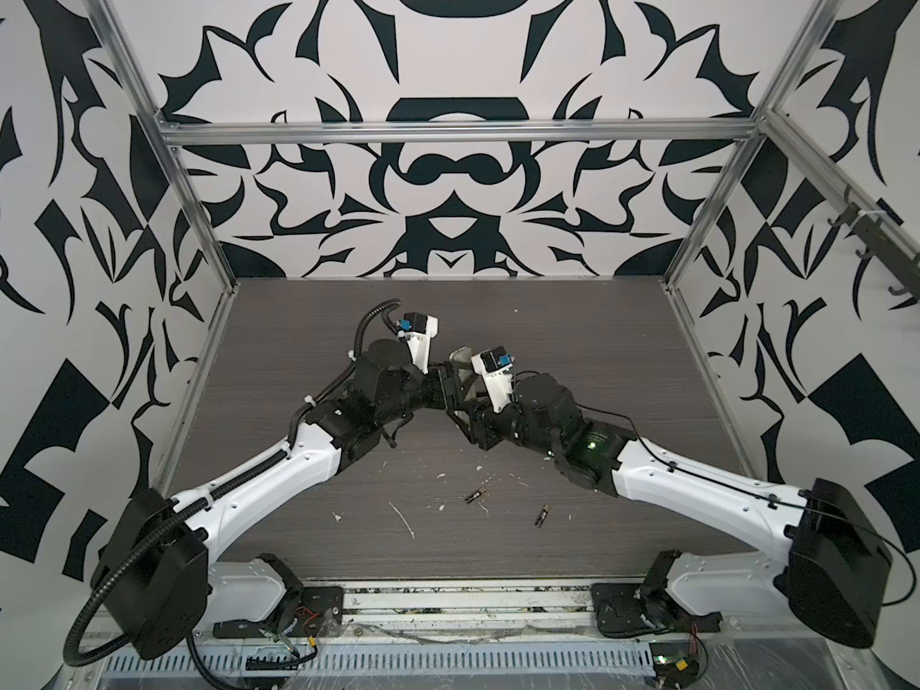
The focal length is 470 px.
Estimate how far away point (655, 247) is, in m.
1.208
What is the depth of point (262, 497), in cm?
47.8
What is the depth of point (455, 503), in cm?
87.0
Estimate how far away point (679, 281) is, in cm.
125.1
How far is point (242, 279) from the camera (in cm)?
126.4
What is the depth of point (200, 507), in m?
0.437
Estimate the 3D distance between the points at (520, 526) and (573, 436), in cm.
31.3
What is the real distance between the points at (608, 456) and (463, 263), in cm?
75.6
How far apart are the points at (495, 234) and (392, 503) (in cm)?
67.4
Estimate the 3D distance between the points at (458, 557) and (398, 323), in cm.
43.3
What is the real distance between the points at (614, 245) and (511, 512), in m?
0.725
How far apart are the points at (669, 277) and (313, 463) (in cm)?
110.0
